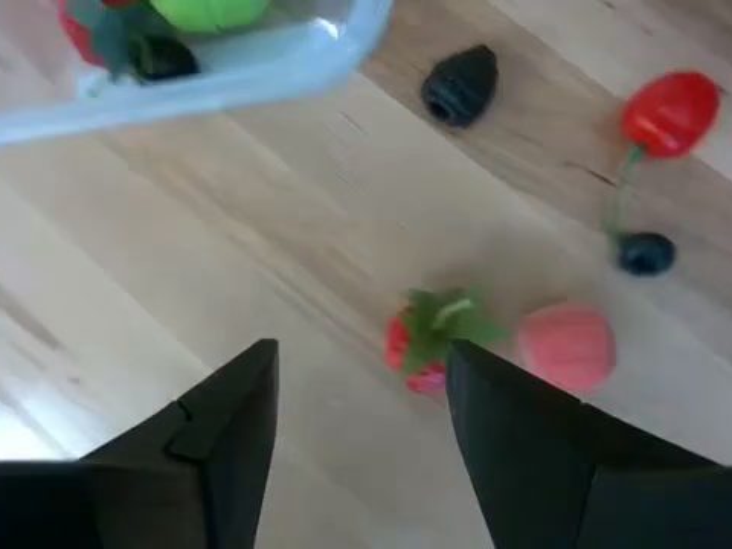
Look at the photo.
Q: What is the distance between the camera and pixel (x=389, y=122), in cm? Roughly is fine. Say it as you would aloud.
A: eighteen centimetres
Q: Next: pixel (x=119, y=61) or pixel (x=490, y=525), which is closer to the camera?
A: pixel (x=490, y=525)
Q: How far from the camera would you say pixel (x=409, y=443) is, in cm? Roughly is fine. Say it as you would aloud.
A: nineteen centimetres
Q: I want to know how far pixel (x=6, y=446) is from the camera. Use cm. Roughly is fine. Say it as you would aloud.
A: twenty-two centimetres
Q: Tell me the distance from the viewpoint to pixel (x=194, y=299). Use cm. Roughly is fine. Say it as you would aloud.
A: twenty centimetres
